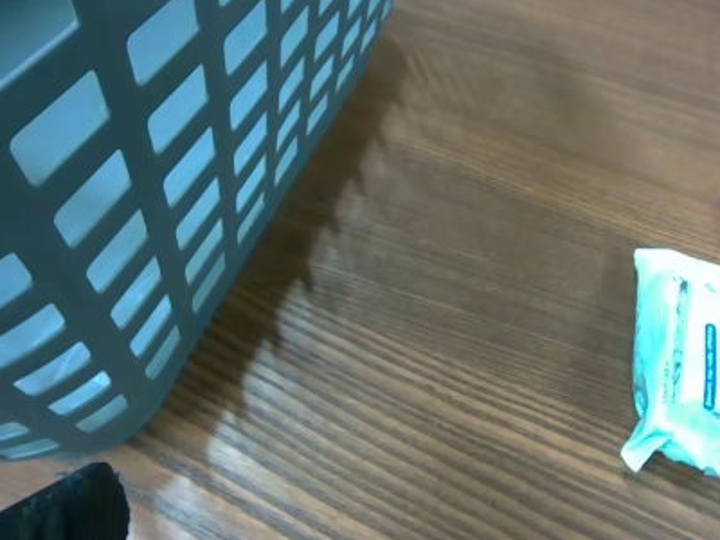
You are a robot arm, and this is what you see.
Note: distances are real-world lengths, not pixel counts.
| Euclidean distance point x=303, y=110 to point x=459, y=99 | 15 cm. |
| Euclidean distance point x=290, y=157 to point x=537, y=211 | 15 cm. |
| Euclidean distance point x=693, y=36 to point x=697, y=389 | 35 cm. |
| depth of point x=537, y=211 | 34 cm. |
| lens-to-point x=697, y=389 distance | 23 cm. |
